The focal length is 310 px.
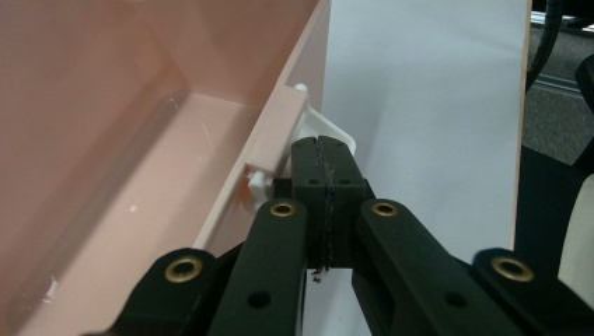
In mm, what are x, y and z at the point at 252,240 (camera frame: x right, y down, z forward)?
(-9, 15, 65)

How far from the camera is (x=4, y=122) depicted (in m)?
0.167

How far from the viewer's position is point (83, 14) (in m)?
0.191

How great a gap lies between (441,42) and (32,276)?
0.387 metres

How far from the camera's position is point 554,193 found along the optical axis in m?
0.322

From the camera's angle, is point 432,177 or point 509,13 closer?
point 432,177

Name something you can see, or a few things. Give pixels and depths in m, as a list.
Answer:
- white latch [318,129]: 0.104 m

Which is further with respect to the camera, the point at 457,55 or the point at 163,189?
the point at 457,55

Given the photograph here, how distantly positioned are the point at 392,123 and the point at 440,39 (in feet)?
0.415

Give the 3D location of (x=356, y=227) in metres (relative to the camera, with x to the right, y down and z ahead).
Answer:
(0.015, 0.015, 0.079)

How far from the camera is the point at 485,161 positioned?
232 millimetres

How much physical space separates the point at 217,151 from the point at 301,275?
0.198 m

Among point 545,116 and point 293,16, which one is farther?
point 545,116

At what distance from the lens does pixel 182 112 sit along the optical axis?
0.263 m

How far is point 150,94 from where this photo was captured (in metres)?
0.260

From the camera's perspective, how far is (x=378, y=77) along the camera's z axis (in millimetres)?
280

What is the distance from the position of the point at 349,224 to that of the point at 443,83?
243mm

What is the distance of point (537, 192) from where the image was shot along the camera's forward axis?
323 mm
